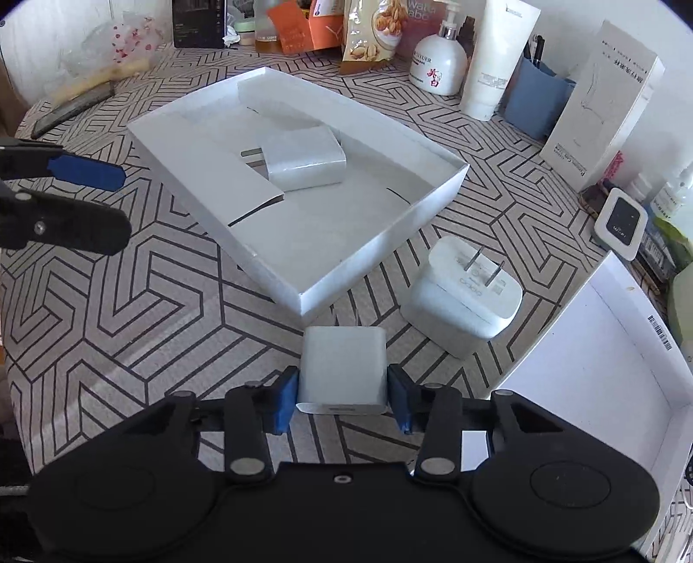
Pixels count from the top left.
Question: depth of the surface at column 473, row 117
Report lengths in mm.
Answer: 329 millimeters

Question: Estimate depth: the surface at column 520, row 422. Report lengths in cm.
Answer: 7.5 centimeters

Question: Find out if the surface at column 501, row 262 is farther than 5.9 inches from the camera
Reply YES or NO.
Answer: YES

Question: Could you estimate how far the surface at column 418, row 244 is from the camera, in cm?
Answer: 21.6 centimeters

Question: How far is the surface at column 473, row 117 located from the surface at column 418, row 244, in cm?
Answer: 24.5 centimeters

